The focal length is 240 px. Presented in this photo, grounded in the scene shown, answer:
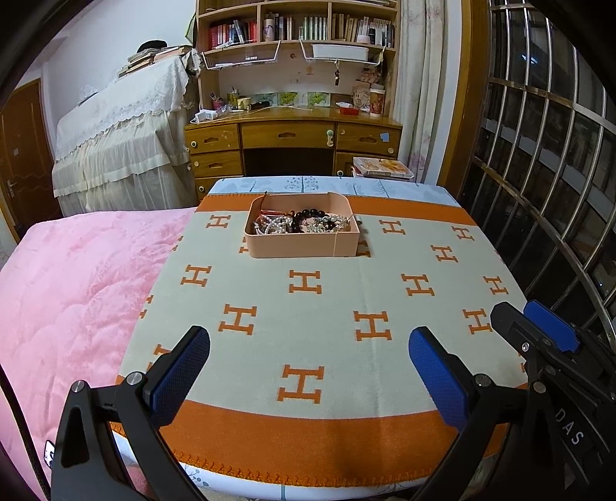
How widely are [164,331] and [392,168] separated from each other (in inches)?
39.69

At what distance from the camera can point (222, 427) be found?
0.192 metres

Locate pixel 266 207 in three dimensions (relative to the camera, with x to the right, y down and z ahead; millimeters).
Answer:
(-78, -105, 447)

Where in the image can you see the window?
(547, 154)

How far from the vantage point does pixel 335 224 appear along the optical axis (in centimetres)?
41.1

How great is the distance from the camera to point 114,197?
1.185 metres

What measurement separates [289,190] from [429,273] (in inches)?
14.34

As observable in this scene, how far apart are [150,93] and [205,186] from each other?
74.8cm

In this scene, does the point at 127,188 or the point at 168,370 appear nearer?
the point at 168,370

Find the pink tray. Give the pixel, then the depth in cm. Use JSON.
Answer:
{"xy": [300, 247], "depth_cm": 36.4}

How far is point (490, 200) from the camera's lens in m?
0.698

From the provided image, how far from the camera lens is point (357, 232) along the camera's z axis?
34.8 centimetres

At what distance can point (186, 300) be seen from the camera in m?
0.314

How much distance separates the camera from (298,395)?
0.225m

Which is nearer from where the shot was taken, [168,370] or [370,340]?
[168,370]

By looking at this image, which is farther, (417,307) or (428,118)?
(428,118)

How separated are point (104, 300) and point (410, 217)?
78.2cm

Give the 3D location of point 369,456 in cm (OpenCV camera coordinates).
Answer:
(6.3, 19.5, 17.2)

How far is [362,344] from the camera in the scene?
26.9 centimetres
